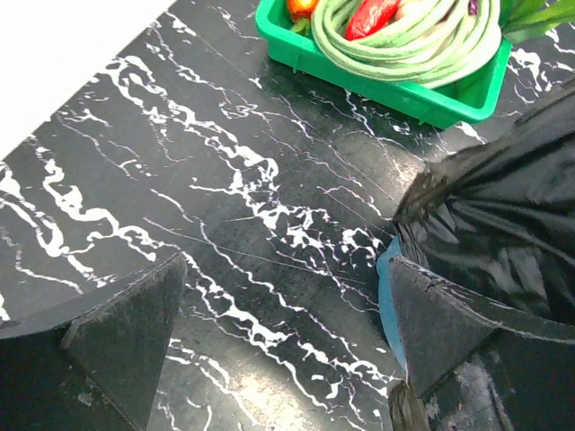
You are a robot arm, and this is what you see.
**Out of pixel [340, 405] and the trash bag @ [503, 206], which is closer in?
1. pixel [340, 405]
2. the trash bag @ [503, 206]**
2

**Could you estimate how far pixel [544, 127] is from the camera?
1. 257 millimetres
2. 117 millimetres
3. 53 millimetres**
2

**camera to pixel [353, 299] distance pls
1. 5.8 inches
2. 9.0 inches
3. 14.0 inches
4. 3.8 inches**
3

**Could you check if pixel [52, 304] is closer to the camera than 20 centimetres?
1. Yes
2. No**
2

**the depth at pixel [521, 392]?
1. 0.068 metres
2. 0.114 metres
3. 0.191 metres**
1

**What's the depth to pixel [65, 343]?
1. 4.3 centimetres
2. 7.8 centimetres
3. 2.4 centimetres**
2

